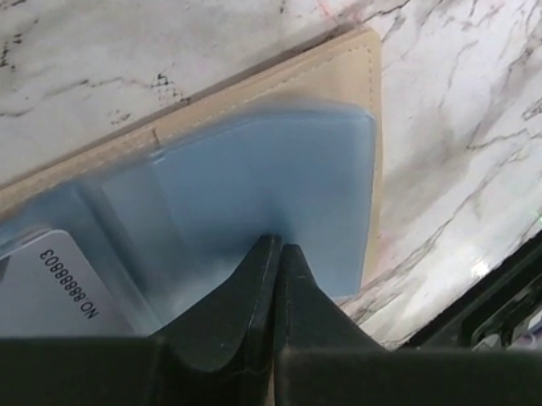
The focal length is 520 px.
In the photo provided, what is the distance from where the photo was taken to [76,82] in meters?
0.097

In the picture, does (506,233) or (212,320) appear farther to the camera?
(506,233)

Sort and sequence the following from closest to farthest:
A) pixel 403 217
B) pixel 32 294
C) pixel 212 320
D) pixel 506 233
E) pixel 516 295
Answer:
pixel 212 320
pixel 32 294
pixel 403 217
pixel 506 233
pixel 516 295

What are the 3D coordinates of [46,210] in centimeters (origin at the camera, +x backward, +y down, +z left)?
(-10.6, 0.2, 4.5)

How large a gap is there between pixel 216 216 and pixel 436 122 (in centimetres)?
8.4

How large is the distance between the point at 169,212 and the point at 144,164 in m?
0.016

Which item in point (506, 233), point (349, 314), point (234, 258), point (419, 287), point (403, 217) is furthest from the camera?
point (506, 233)

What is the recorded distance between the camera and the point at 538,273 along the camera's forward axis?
0.317 metres

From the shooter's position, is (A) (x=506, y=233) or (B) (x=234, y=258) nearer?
(B) (x=234, y=258)

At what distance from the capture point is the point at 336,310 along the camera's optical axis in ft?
0.304

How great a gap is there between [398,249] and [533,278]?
6.16 inches

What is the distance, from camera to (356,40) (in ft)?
0.415

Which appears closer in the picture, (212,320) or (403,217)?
(212,320)

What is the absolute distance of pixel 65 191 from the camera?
0.350ft

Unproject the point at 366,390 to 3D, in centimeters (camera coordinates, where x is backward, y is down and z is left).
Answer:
(-3.1, 1.1, -0.6)

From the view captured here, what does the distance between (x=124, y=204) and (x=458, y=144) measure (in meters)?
0.125

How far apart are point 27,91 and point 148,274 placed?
0.055 meters

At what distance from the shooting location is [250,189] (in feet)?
0.447

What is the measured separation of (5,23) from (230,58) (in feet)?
0.144

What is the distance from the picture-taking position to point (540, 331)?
41.1 centimetres

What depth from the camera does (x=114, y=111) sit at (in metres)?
0.105

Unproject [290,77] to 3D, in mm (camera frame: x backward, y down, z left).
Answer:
(-121, -30, -5)

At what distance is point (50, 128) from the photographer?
0.100m
